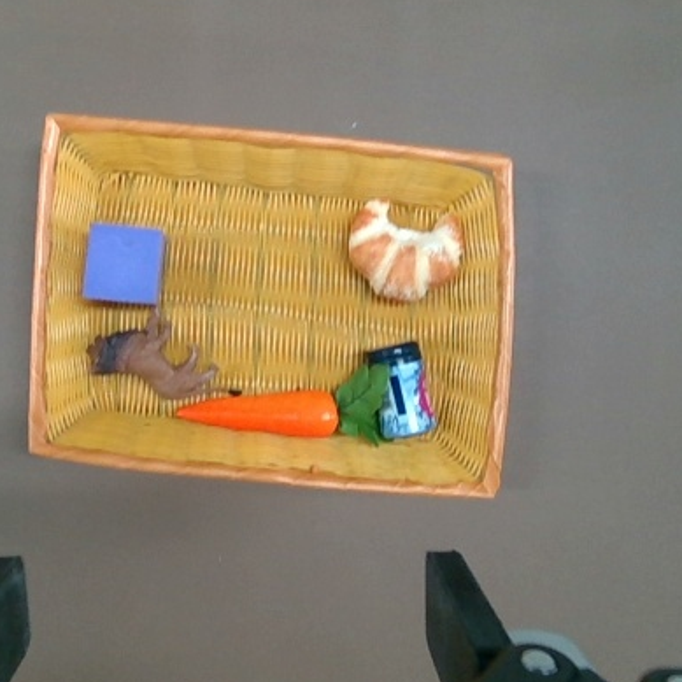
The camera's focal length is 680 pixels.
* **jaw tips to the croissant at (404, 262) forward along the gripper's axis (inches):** 16.6
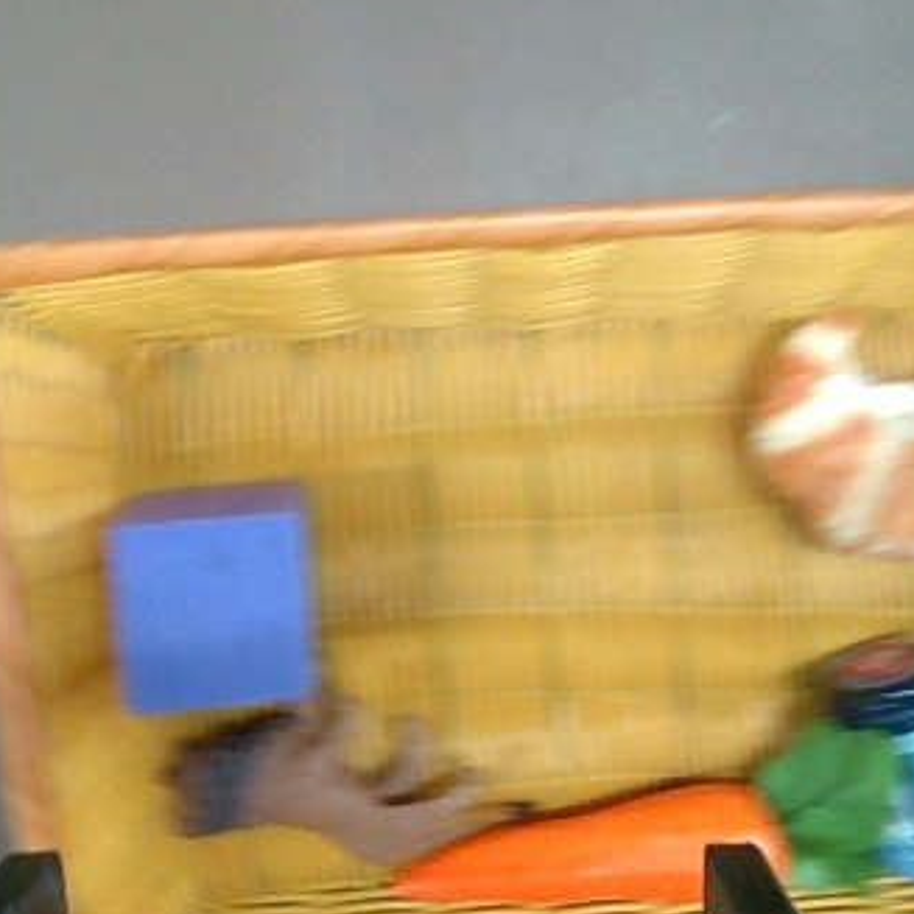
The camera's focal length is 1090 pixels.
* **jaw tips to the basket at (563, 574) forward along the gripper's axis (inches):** 9.7
